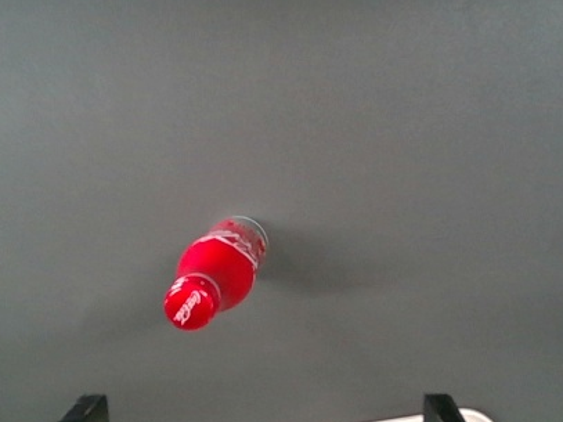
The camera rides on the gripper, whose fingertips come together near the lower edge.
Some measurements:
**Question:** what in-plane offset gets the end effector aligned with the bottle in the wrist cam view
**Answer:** Left: 1.5 inches, up: 0.1 inches

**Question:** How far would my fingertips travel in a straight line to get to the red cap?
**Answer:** 6.0 inches

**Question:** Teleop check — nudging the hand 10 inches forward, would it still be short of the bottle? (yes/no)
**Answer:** No

